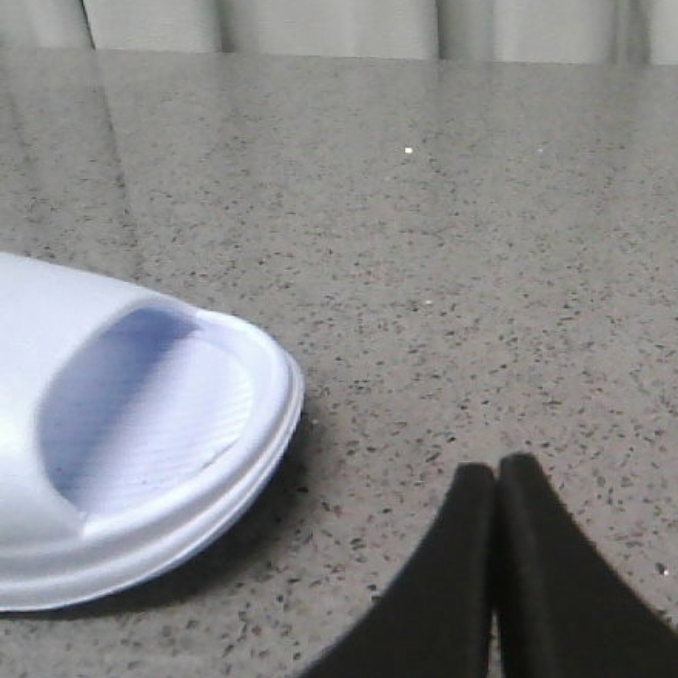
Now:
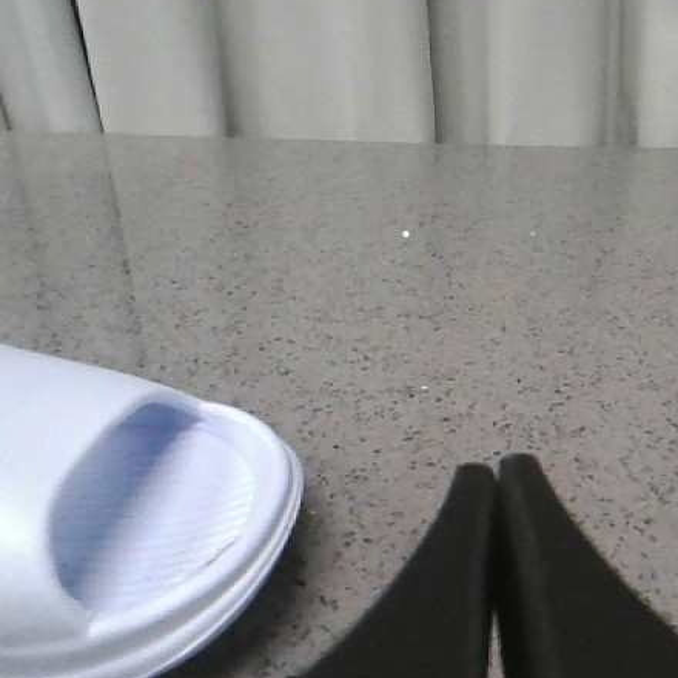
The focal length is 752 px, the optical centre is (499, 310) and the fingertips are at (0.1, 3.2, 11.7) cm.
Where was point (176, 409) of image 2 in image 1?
[171, 316]
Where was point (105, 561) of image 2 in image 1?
[101, 465]
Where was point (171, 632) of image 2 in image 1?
[168, 534]
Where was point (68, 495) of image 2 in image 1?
[61, 400]
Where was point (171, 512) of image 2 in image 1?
[168, 418]
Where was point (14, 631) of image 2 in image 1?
[5, 531]
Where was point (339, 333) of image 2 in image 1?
[340, 248]
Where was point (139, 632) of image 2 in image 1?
[135, 533]
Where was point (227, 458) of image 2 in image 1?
[225, 366]
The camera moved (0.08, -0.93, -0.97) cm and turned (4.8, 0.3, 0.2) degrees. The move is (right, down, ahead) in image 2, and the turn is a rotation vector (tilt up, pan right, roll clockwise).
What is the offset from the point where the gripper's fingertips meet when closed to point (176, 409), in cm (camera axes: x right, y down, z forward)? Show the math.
In image 1: (171, 316)
Lens distortion: small
Corrected for the turn = (171, 316) rotated by (-4.8, -0.3, -0.2) degrees = (165, 380)
Parallax in y = 380 - 409 = -29 px
Pixels from centre = 380 - 310 = 70 px
Depth = (focal length * move down - pixels from centre * move ahead) / parallax = (752 * (-0.93) - 70 * (-0.97)) / (-29) = (-699.36 - (-67.9)) / (-29) = -631.46 / (-29) = 21.8 cm
Right of the camera = (x - centre x) * depth / focal length = (176 - 499) * 21.8 / 752 = -9.4 cm
Down from the camera = (y - centre y) * depth / focal length = (409 - 310) * 21.8 / 752 = 2.9 cm
Offset = (right, down, depth) - fingertips = (-9.4, 2.9, 21.8) - (0.1, 3.2, 11.7) = (-9.5, -0.3, 10.1) cm
Between the fingers? no
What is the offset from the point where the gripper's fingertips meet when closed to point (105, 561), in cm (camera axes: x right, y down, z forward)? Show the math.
In image 1: (101, 465)
Lens distortion: small
Corrected for the turn = (101, 465) rotated by (-4.8, -0.3, -0.2) degrees = (88, 534)
Parallax in y = 534 - 561 = -27 px
Pixels from centre = 534 - 310 = 224 px
Depth = (focal length * move down - pixels from centre * move ahead) / parallax = (752 * (-0.93) - 224 * (-0.97)) / (-27) = (-699.36 - (-217.28)) / (-27) = -482.08 / (-27) = 17.9 cm
Right of the camera = (x - centre x) * depth / focal length = (105 - 499) * 17.9 / 752 = -9.4 cm
Down from the camera = (y - centre y) * depth / focal length = (561 - 310) * 17.9 / 752 = 6.0 cm
Offset = (right, down, depth) - fingertips = (-9.4, 6.0, 17.9) - (0.1, 3.2, 11.7) = (-9.5, 2.8, 6.2) cm
Between the fingers? no
